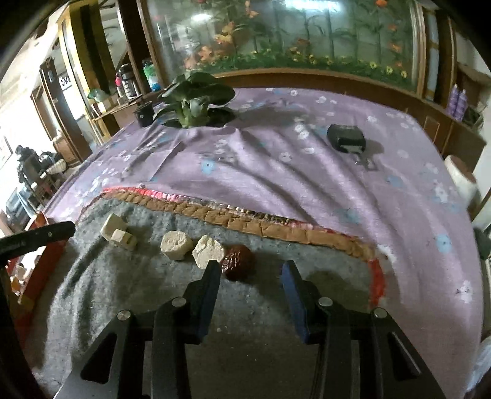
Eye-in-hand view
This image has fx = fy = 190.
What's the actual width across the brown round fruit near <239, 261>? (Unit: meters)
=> About 0.022m, judging by the image.
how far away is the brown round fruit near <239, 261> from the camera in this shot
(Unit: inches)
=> Its depth is about 5.2in.
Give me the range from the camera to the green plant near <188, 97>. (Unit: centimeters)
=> 28.1cm from the camera.
